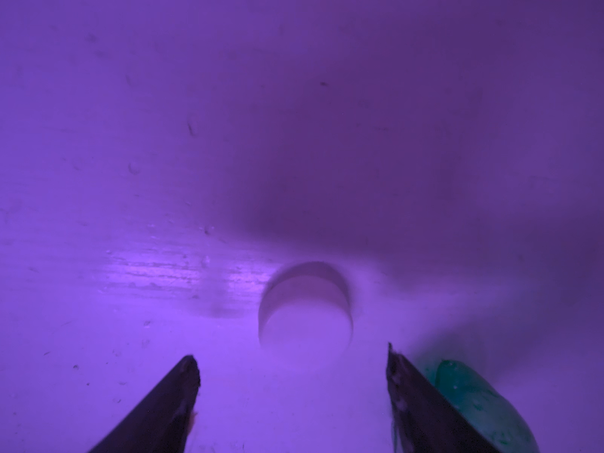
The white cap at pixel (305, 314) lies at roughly 10.6 centimetres from the camera.
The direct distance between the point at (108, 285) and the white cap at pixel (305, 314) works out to 7.9 centimetres.
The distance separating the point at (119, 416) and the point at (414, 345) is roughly 15.1 centimetres.
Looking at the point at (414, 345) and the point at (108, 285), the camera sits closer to the point at (108, 285).
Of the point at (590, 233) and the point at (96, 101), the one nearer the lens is the point at (96, 101).
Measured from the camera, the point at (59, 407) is 11.7 centimetres away.
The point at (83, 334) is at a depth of 10.4 centimetres.
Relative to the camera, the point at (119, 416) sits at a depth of 12.4 centimetres.
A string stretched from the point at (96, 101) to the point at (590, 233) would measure 19.7 centimetres.
